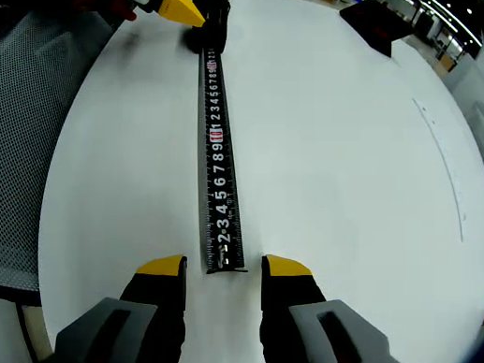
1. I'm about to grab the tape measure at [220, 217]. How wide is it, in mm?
26 millimetres or so.
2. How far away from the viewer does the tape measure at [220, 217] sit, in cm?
Looks like 12.7 centimetres.
